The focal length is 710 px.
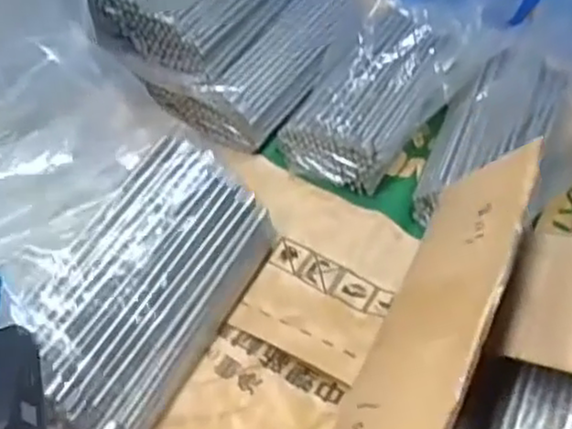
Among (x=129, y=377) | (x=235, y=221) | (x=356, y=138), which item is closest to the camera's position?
(x=129, y=377)

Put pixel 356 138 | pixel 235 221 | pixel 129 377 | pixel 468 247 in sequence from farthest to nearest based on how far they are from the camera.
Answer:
pixel 356 138 → pixel 235 221 → pixel 129 377 → pixel 468 247

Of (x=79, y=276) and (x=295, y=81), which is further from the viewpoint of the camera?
(x=295, y=81)

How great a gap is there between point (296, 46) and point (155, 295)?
0.326m

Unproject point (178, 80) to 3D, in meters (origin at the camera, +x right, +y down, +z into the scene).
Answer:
(-0.107, -0.135, 0.715)

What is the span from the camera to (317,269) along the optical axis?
0.662m

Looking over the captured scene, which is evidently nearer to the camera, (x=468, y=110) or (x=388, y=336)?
(x=388, y=336)

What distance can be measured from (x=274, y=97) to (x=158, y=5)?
0.143 m

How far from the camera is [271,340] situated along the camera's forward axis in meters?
0.612

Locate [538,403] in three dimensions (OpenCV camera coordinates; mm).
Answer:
(163, 123, 461)

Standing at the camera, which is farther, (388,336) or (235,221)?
(235,221)

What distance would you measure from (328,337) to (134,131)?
0.248m

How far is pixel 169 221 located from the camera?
0.585 m

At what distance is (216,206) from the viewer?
0.605 metres

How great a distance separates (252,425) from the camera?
0.566 meters

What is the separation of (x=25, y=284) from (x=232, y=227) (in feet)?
0.572

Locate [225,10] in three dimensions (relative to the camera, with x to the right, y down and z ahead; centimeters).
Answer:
(-6.2, -20.9, 73.2)

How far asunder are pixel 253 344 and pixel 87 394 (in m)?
0.152

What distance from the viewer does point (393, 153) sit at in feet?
2.360

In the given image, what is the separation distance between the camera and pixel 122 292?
21.51 inches

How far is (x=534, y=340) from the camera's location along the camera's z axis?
0.457m

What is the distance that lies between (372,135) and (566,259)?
260 millimetres

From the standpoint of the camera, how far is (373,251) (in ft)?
2.250
